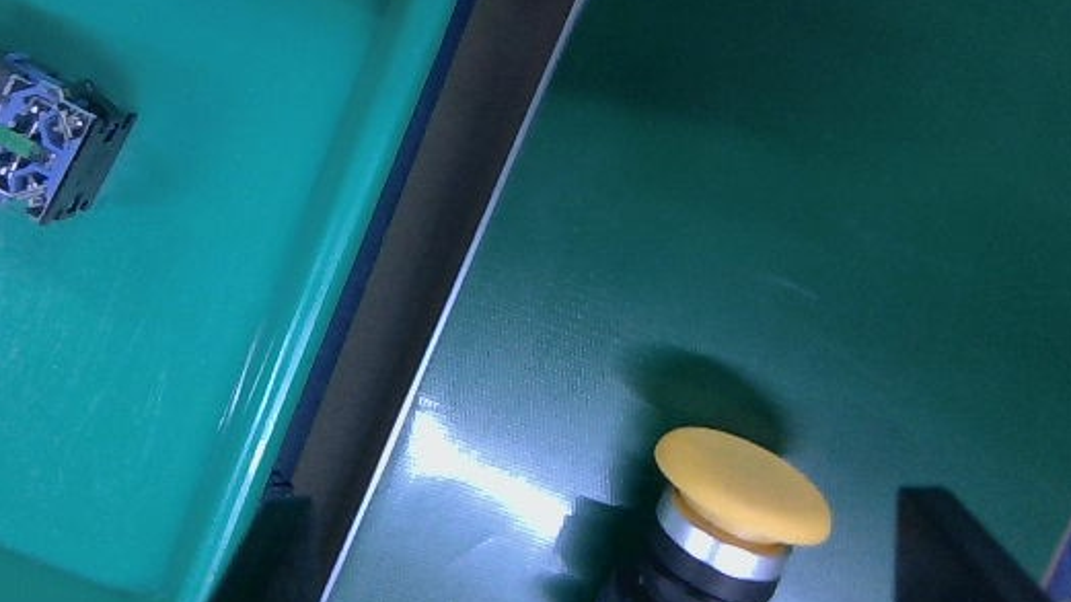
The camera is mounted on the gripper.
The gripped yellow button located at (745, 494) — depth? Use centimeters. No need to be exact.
Estimated at 20 cm.
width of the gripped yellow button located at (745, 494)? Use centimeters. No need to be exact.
Looks like 2 cm.
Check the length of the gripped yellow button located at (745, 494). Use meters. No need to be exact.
Roughly 0.04 m at its longest.
